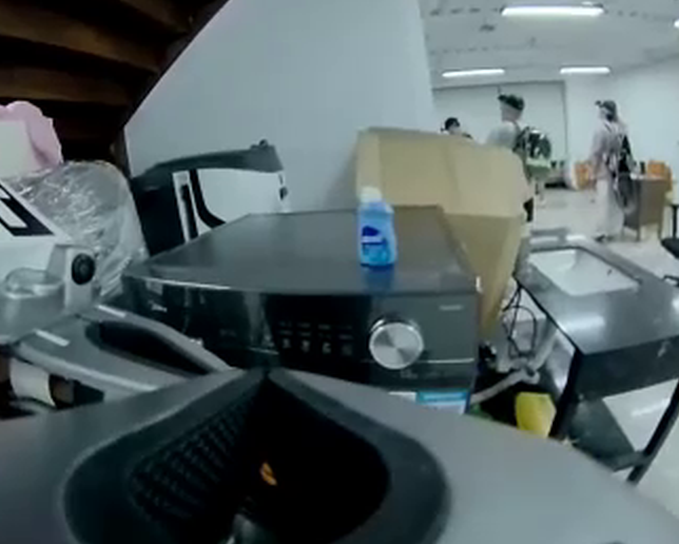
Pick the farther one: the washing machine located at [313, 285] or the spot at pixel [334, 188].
The spot at pixel [334, 188]

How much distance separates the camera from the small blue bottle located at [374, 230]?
45.0 cm

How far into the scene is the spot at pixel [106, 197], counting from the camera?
61.1 cm

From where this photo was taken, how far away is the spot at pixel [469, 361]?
39.2 cm

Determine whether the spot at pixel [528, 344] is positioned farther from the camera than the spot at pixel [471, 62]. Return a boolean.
False

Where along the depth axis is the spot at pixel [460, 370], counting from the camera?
39.6 cm

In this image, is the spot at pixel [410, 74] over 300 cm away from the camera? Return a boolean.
False

